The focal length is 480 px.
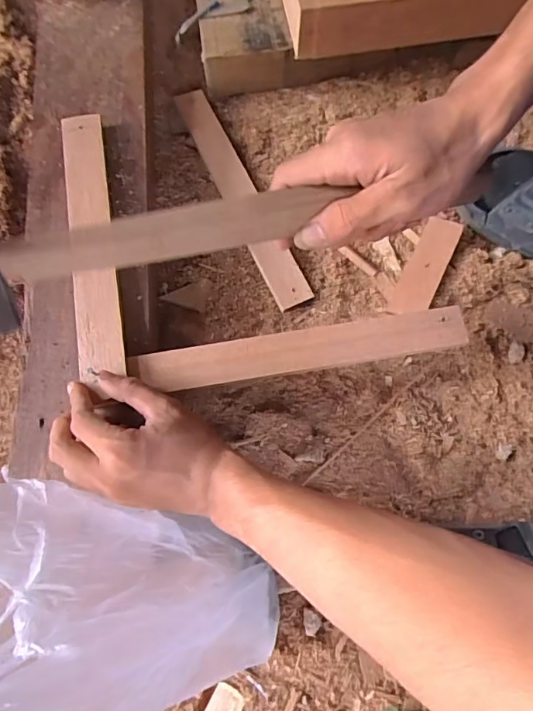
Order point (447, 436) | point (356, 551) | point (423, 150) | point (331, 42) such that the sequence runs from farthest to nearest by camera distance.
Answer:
point (331, 42)
point (447, 436)
point (423, 150)
point (356, 551)

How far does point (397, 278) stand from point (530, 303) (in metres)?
0.14

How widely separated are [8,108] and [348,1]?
40.7cm

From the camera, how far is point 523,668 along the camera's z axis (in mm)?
168

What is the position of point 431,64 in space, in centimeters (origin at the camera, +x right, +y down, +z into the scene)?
(20.2, -35.5, 59.0)

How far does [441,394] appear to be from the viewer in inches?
18.75

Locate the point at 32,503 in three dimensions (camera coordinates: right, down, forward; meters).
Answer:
(-0.146, 0.092, 0.300)

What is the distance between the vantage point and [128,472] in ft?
1.08

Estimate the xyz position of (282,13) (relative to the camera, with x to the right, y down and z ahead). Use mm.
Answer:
(18, -381, 538)

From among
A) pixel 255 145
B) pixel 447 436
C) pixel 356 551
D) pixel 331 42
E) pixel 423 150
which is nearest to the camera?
pixel 356 551

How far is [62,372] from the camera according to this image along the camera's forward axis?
417 mm

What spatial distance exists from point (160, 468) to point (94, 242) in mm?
161

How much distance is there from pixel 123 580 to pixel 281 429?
19.5 cm

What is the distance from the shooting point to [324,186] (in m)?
0.30

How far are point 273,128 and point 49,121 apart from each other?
24.2 cm

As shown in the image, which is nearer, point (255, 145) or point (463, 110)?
point (463, 110)

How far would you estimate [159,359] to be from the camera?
0.41 meters

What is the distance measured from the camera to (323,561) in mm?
248

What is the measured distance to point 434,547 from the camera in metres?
0.23

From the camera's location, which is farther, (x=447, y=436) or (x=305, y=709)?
(x=447, y=436)

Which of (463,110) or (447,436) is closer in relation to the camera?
(463,110)

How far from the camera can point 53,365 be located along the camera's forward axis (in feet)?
1.37

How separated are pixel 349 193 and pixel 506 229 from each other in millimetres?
282
